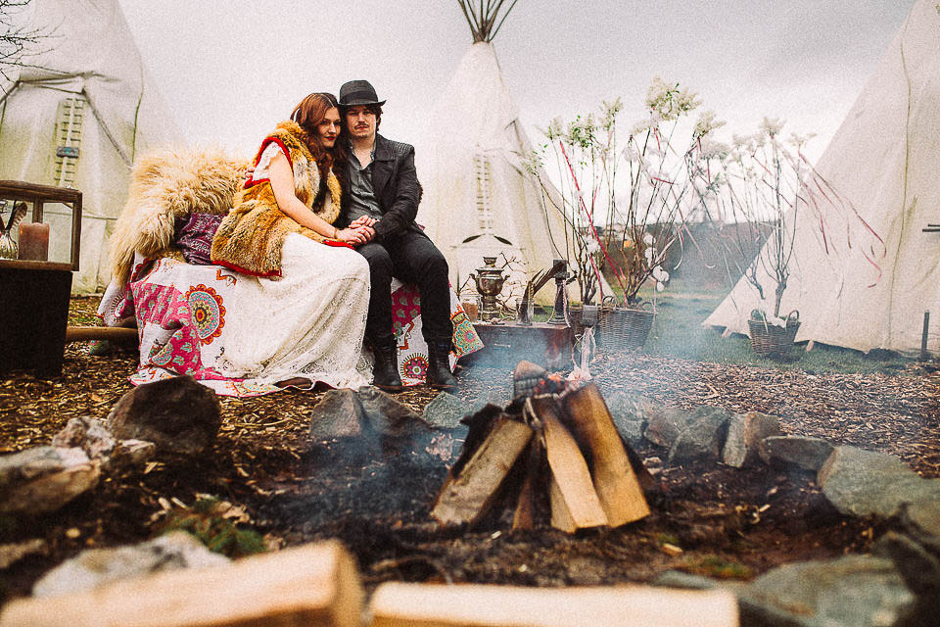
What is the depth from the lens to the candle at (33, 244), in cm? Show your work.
Edges: (34, 222), (34, 261)
Actual span across the view ≈ 14.9 cm
Span in the image = 261 - 222 = 39 px
Focal length ≈ 530 px
Depth = focal length · actual span / span in the image = 530 · 14.9 / 39 = 202.5 cm
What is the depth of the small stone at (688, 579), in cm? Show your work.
Edges: (654, 577), (718, 586)
Actual span across the view ≈ 8.6 cm
Span in the image = √((718 - 654)² + (586 - 577)²) = 65 px
Depth = focal length · actual span / span in the image = 530 · 8.6 / 65 = 70.1 cm
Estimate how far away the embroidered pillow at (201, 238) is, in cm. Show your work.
Edges: (198, 212), (198, 265)
Actual span across the view ≈ 24.1 cm
Span in the image = 265 - 212 = 53 px
Depth = focal length · actual span / span in the image = 530 · 24.1 / 53 = 241.0 cm
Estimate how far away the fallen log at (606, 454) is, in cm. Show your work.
Edges: (579, 386), (630, 522)
Actual span across the view ≈ 30.9 cm
Span in the image = √((630 - 579)² + (522 - 386)²) = 145 px
Depth = focal length · actual span / span in the image = 530 · 30.9 / 145 = 112.9 cm
